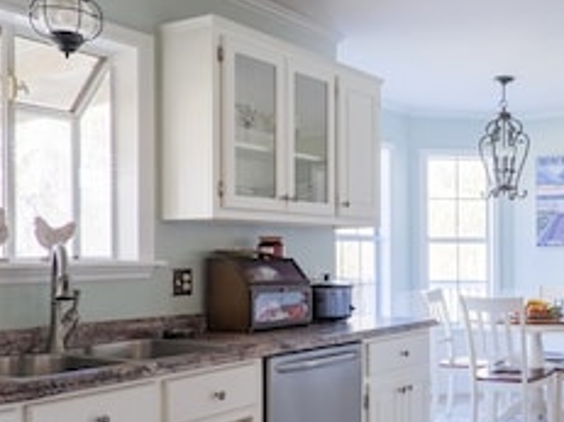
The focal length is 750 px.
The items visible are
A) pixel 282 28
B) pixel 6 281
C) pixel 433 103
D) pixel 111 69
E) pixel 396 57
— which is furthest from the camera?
pixel 433 103

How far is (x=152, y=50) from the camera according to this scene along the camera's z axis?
3.22m

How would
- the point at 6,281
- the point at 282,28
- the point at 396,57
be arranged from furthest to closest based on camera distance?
the point at 396,57, the point at 282,28, the point at 6,281

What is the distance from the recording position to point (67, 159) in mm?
3094

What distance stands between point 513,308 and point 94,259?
2.39m

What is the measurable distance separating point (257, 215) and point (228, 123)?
40 centimetres

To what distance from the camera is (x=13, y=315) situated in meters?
2.76

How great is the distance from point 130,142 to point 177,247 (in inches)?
18.0

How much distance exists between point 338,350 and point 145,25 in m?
1.49

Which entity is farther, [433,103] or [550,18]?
[433,103]

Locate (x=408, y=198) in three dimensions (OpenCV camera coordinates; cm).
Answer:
(103, -10, 597)

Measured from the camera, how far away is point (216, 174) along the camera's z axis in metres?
3.07

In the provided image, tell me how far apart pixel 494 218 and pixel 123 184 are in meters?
3.65

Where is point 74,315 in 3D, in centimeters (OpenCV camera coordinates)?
(-67, 37, 279)

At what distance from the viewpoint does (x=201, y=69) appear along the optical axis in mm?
3119

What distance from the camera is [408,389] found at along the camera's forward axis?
3.42 metres

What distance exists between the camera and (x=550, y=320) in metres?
4.37

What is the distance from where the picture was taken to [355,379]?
3.11 m

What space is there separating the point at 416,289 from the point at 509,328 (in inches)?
59.6

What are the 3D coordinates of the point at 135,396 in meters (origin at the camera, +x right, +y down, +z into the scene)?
(-0.41, 0.55, 2.36)

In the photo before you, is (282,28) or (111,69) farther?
(282,28)

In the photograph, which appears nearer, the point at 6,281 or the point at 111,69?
the point at 6,281

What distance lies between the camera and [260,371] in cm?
274
